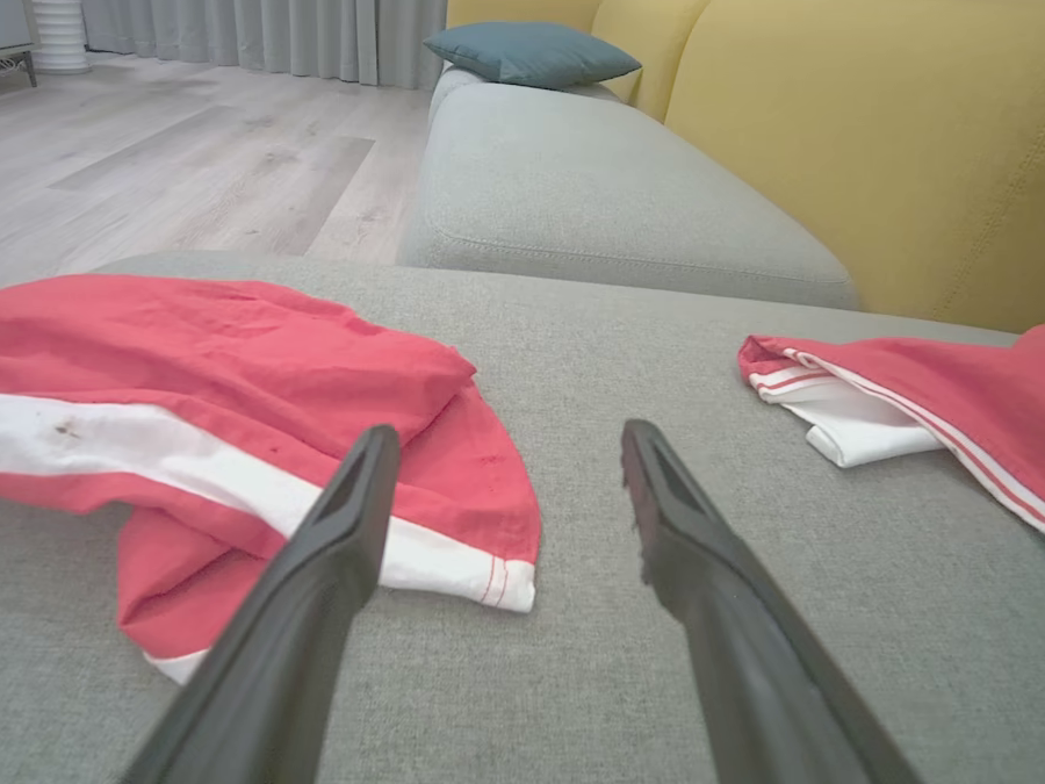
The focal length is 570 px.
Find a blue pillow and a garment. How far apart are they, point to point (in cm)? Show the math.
Blue pillow: pixel (549, 56), depth ≈ 153.9 cm
Garment: pixel (178, 396), depth ≈ 20.8 cm
Difference across the image ≈ 95.0 cm
Depth difference = 153.9 - 20.8 = 133.1 cm
Total distance = √(difference across the image² + depth difference²) = √(95.0² + 133.1²) = 163.5 cm
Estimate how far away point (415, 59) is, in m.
3.322
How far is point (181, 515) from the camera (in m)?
0.181
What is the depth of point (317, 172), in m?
1.806
